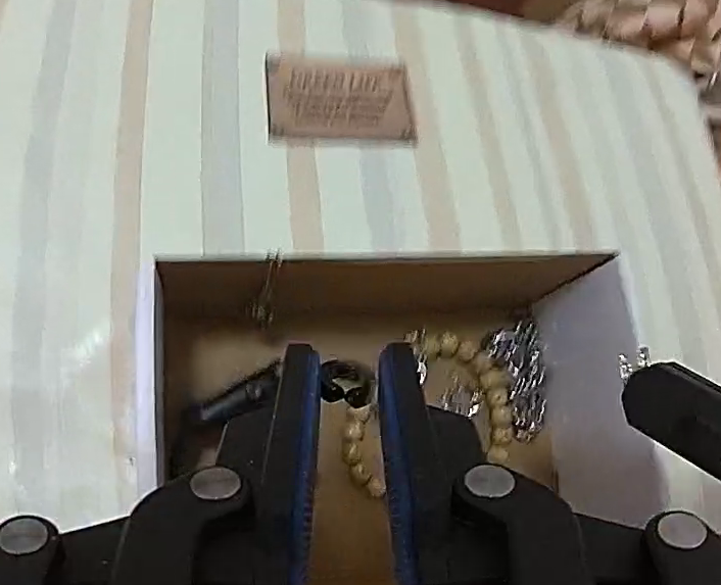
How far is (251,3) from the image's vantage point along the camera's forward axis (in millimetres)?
302

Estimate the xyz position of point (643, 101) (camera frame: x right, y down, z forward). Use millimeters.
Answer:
(185, -118, 364)

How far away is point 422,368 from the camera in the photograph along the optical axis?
10.55 inches

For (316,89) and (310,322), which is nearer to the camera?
(310,322)

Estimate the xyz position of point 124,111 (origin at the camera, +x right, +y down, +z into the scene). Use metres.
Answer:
(-0.110, -0.082, 0.268)

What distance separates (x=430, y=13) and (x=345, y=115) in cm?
9.4

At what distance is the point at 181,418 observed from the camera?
0.711 feet

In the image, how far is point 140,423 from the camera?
17.0cm

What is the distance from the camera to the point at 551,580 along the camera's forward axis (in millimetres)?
65

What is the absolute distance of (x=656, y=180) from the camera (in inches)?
13.63

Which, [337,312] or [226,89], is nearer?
[337,312]

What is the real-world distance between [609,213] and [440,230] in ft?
0.35

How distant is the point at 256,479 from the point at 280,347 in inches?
6.74

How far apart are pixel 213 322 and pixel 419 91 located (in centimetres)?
16.2

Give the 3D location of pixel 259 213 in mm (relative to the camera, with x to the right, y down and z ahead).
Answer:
(-44, -34, 273)

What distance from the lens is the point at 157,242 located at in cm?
25.6

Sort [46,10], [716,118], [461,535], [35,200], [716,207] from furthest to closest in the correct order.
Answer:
[716,118] → [716,207] → [46,10] → [35,200] → [461,535]

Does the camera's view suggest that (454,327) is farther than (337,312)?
Yes

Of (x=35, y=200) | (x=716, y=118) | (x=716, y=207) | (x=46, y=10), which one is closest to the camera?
(x=35, y=200)

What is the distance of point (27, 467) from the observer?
21.6 cm

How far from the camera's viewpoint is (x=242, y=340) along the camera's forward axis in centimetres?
25.3

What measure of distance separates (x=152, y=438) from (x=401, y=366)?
0.09 metres

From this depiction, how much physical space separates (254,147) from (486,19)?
6.68 inches
